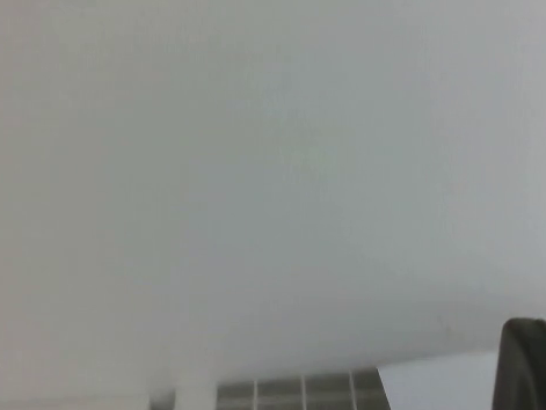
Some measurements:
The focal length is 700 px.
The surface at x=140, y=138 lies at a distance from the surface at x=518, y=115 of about 29.1 cm.
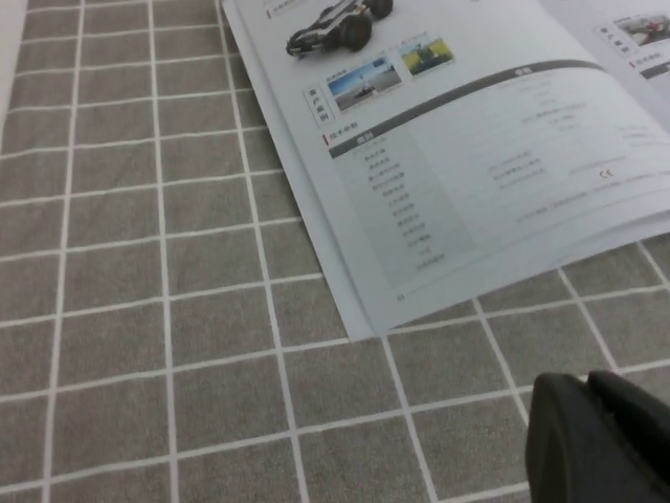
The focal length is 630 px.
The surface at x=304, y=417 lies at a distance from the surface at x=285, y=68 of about 22.7 cm.
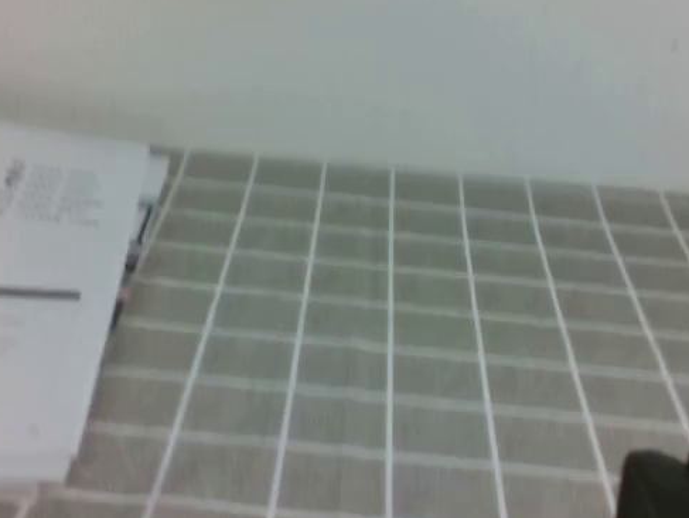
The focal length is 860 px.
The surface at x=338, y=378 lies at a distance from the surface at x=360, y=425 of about 3.2 cm.
